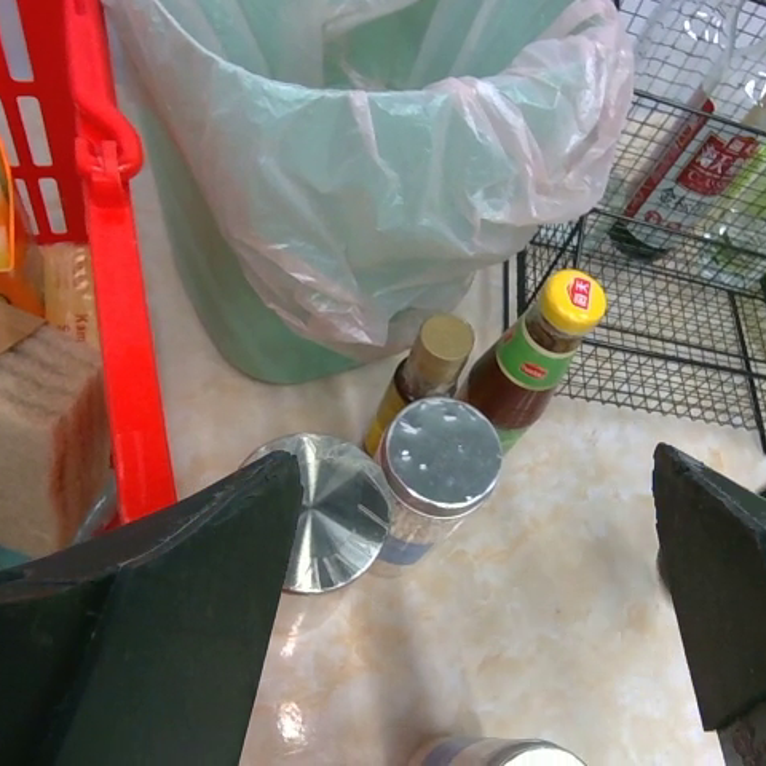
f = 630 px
Looking at this frame, how far are the fingertips from the sponge at (34, 407)? ~19.0 centimeters
Which is closest to the pincers, the small bottle at (513, 383) or the silver-lidded jar at (441, 455)? the silver-lidded jar
